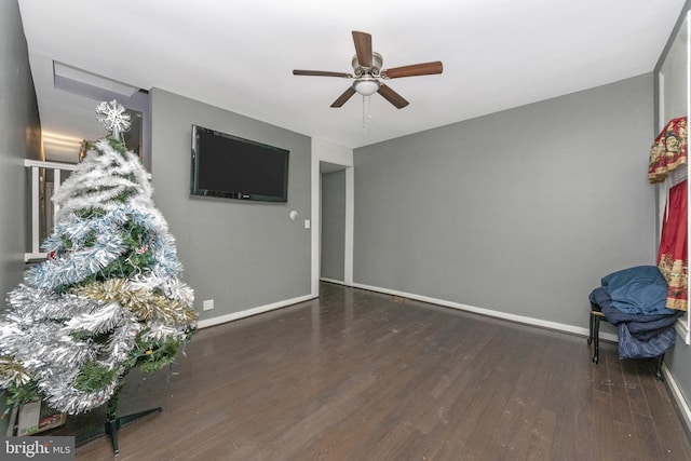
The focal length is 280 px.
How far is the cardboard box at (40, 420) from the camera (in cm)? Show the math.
Endpoints: (15, 425), (66, 416)
Real span: about 27.1 cm
Span in the image = sqrt((66 - 15)^2 + (425 - 416)^2) = 52 px
Distance from the camera = focal length * real span / span in the image = 280 * 27.1 / 52 = 145.9 cm
